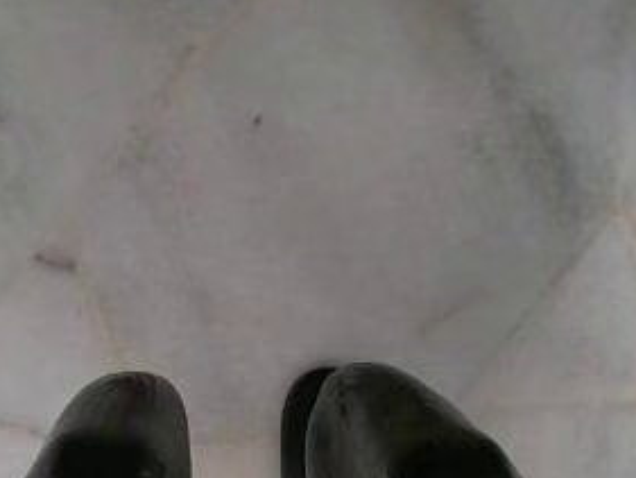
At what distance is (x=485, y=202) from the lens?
2.296ft

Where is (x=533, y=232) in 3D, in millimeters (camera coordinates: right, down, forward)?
(152, -3, 700)

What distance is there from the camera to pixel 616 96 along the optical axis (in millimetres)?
721

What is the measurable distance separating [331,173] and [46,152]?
0.212m

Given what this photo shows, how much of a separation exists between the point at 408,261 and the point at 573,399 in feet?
0.499

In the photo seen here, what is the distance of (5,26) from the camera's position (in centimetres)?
69.2

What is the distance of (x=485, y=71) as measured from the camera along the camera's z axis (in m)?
0.715

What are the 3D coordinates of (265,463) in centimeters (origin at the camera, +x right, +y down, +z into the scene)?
(-3.7, 16.1, 65.6)

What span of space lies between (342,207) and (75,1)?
0.253 m

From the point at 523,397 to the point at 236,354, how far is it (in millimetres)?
207

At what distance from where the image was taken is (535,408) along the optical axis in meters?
0.679

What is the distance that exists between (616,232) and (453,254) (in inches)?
4.61

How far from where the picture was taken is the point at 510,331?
2.252 feet

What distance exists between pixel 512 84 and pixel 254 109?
0.618 ft

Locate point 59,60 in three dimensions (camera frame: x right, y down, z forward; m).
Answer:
(-0.194, -0.134, 0.690)

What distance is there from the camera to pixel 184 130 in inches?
27.10

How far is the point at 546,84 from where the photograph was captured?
718mm

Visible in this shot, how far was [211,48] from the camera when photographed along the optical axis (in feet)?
2.293
